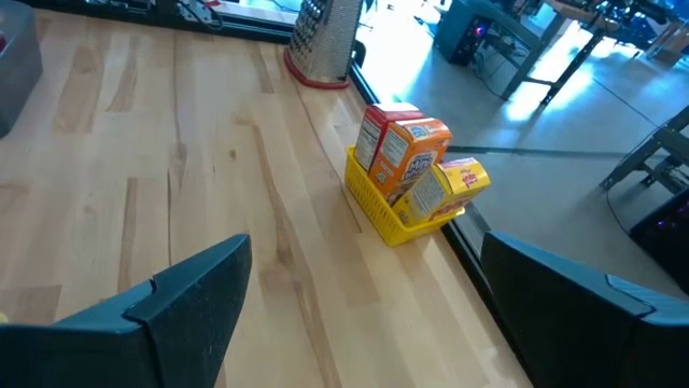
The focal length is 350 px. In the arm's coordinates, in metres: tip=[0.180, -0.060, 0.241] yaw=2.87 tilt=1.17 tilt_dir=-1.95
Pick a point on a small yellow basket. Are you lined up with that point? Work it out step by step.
Small yellow basket: pixel (393, 220)
Spot straight below the gripper: below the picture
Offset right in the picture ≈ 0.110 m
Offset up in the picture ≈ 0.219 m
Picture right, in the arm's axes = (cos(yaw), sin(yaw)) = (cos(2.87), sin(2.87)) = (-0.963, 0.268)
Picture up, in the arm's axes = (-sin(yaw), cos(yaw)) = (-0.268, -0.963)
Move = offset right × picture right + offset up × picture up = 0.110 × (-0.963, 0.268) + 0.219 × (-0.268, -0.963) = (-0.165, -0.181) m
New position = tip + move = (0.180, -0.060) + (-0.165, -0.181) = (0.015, -0.241) m
Length of the move = √((-0.165)² + (-0.181)²) = 0.245 m
Lined up (within 0.02 m)? 0.245 ≥ 0.02, so no
